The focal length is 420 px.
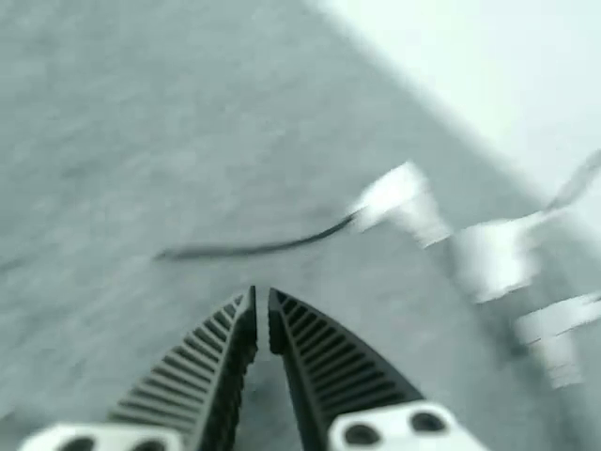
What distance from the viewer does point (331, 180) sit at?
0.289 m

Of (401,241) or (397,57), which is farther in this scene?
(397,57)

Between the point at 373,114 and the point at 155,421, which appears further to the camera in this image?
the point at 373,114

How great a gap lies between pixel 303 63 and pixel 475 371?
25.7cm

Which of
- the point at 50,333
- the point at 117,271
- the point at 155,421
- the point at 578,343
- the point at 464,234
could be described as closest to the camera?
the point at 155,421

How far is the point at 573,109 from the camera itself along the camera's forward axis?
1.338 feet

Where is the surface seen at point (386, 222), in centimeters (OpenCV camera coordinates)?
(6.3, -0.3, 30.4)

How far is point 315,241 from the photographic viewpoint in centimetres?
25.5

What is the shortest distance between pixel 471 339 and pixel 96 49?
29.6 cm

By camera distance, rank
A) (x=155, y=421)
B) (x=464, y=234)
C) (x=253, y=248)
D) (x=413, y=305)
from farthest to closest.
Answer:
1. (x=464, y=234)
2. (x=413, y=305)
3. (x=253, y=248)
4. (x=155, y=421)

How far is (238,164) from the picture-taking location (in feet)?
0.814

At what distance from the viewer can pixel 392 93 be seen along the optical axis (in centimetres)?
39.8

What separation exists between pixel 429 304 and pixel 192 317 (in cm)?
16.8

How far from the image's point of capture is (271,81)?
30.0 centimetres

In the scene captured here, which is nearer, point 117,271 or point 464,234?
point 117,271

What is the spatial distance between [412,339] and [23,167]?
0.743 feet

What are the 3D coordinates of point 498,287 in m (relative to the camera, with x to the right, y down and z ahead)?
(0.145, 0.045, 0.309)

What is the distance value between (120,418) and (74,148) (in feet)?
0.514

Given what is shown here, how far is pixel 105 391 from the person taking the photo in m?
0.160

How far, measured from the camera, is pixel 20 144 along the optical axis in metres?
0.183

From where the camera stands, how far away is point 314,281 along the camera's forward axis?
0.241m

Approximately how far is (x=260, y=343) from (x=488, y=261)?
0.640ft

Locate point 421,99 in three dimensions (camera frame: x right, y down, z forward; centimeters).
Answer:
(12.3, -12.7, 42.5)
